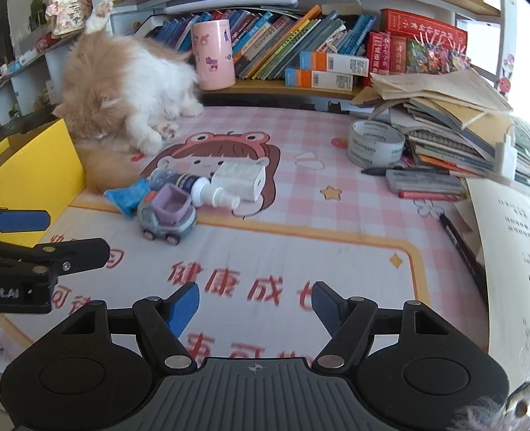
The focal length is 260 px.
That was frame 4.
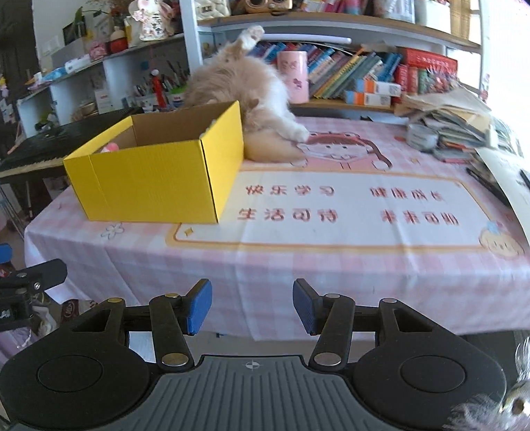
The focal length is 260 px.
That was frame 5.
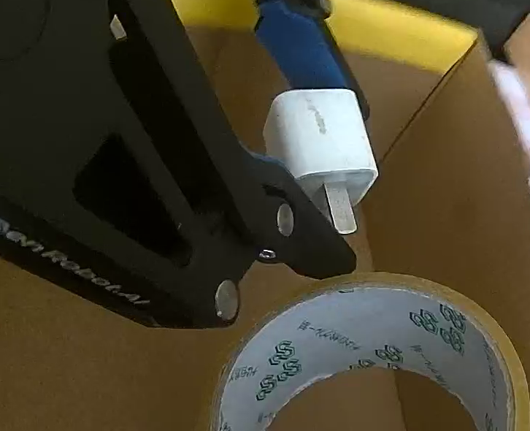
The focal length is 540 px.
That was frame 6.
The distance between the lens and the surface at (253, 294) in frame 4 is 201 millimetres.
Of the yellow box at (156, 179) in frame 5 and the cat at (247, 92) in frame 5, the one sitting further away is the cat.
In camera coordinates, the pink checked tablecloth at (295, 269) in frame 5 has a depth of 275 millimetres.
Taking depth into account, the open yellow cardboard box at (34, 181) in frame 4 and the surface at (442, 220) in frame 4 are 502 millimetres apart.
